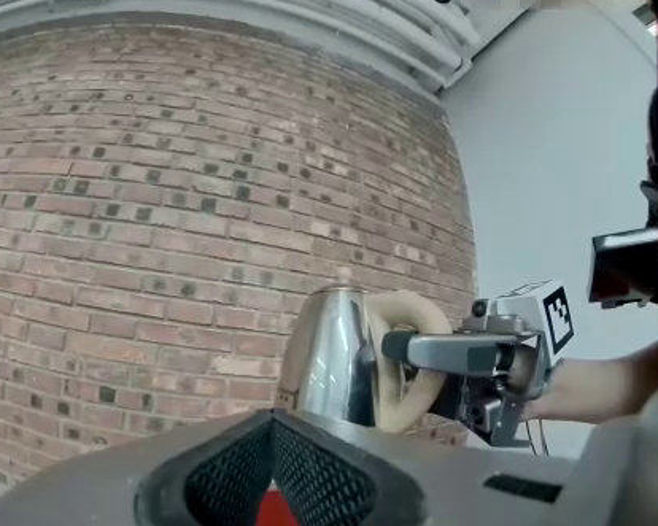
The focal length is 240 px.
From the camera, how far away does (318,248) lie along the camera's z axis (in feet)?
2.318

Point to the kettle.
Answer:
(331, 361)

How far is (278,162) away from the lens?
0.716 metres

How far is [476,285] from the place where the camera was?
3.496 feet

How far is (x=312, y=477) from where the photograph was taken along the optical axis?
0.209ft

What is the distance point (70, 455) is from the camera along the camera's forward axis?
0.806 feet

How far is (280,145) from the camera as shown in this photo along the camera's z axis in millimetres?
736

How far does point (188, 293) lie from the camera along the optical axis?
1.653 ft

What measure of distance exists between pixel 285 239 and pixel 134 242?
0.400m

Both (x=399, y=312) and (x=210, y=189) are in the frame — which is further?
(x=210, y=189)

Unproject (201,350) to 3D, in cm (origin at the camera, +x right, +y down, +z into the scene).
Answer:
(-29.7, 20.6, 48.6)

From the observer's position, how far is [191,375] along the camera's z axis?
1.508 ft

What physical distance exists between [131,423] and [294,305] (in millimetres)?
518

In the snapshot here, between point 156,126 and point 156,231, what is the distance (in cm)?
35.0

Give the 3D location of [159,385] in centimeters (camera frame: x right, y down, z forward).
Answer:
(-38.2, 28.3, 41.7)

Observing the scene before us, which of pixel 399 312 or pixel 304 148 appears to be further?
pixel 304 148

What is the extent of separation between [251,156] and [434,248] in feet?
2.444

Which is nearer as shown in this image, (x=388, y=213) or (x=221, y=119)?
(x=221, y=119)
